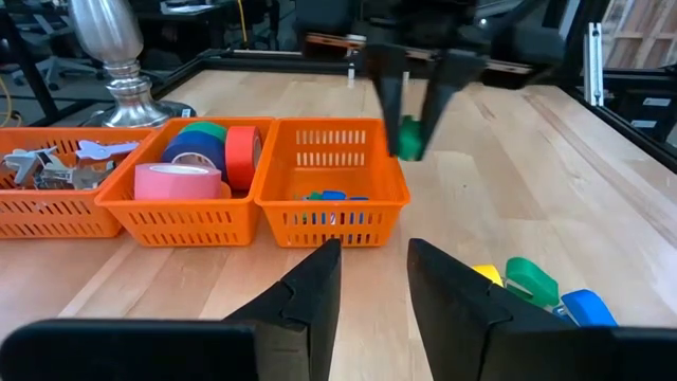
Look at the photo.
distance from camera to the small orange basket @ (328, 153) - 389 millimeters
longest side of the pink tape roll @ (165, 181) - 65 millimeters
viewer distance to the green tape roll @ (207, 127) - 340 millimeters
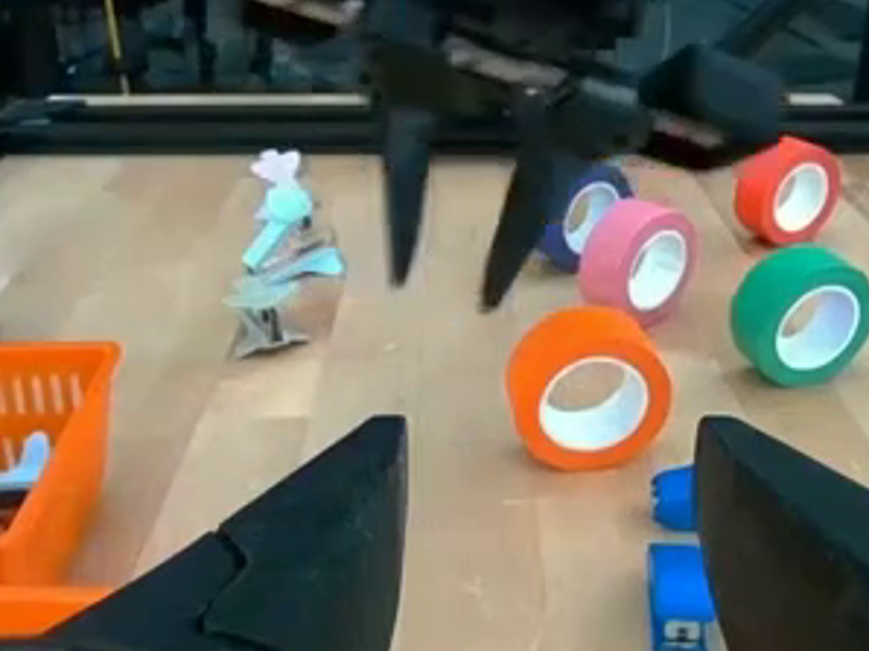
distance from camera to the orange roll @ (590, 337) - 363 millimeters
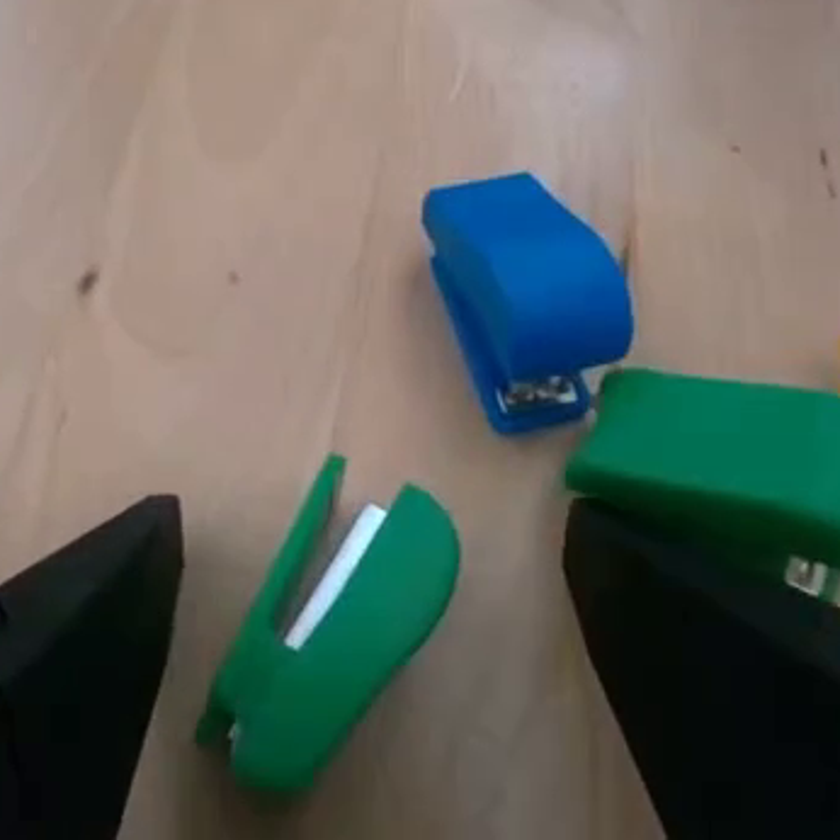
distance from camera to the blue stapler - 98 millimeters
